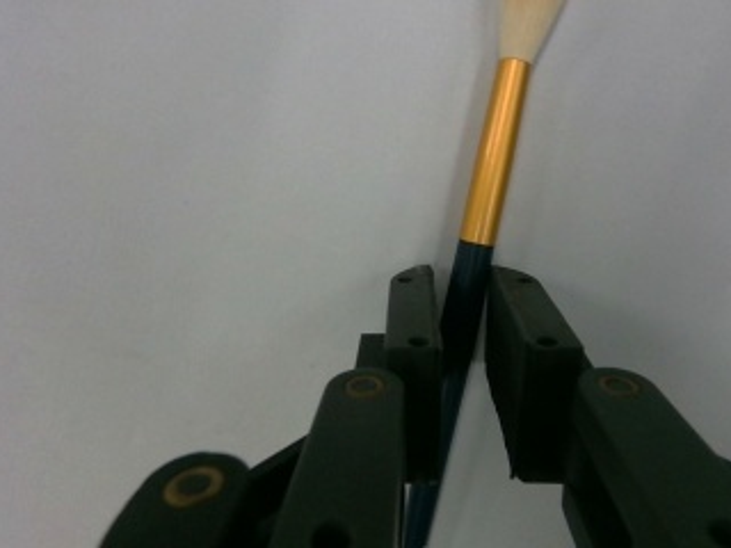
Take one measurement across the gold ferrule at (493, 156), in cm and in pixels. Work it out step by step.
True span ≈ 3.8 cm
Edges: (476, 243), (514, 60)
Span in the image = √((514 − 476)² + (243 − 60)²) = 187 px
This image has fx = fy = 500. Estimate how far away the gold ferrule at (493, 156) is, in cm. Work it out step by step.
Distance from the camera = focal length × true span ÷ span in the image = 500 × 3.8 ÷ 187 = 10.2 cm
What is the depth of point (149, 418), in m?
0.119
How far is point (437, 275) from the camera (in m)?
0.101
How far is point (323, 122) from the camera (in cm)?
10.4
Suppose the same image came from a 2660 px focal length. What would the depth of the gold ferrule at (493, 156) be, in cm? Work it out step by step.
Distance from the camera = focal length × true span ÷ span in the image = 2660 × 3.8 ÷ 187 = 54.1 cm
